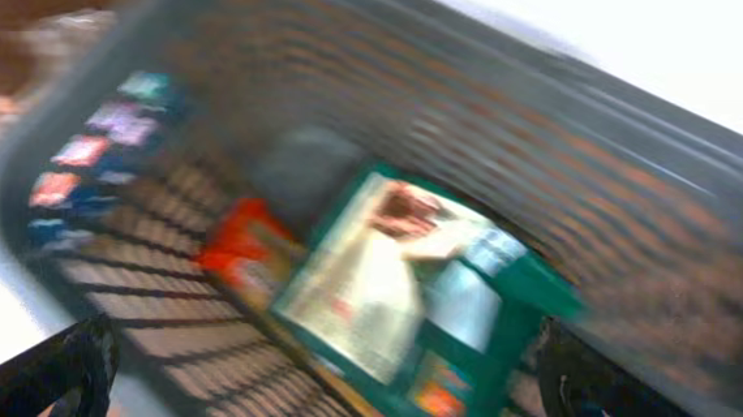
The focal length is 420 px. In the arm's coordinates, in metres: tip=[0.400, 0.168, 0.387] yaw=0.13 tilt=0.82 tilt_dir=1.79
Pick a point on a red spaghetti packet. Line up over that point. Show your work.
Red spaghetti packet: at (58, 184)
Going straight down, the gripper lands at: (362, 348)
Offset right in the picture ≈ -0.217 m
Offset up in the picture ≈ 0.110 m
Picture right, in the arm's axes = (cos(yaw), sin(yaw)) = (cos(0.13), sin(0.13)) = (0.992, 0.130)
Picture up, in the arm's axes = (-sin(yaw), cos(yaw)) = (-0.130, 0.992)
Move = offset right * picture right + offset up * picture up = -0.217 * (0.992, 0.130) + 0.110 * (-0.130, 0.992) = (-0.230, 0.081) m
Goal = tip + move = (0.400, 0.168) + (-0.230, 0.081) = (0.170, 0.249) m
Length of the move = sqrt((-0.230)^2 + 0.081^2) = 0.244 m
Lined up already (within 0.02 m)? 0.244 >= 0.02, so no
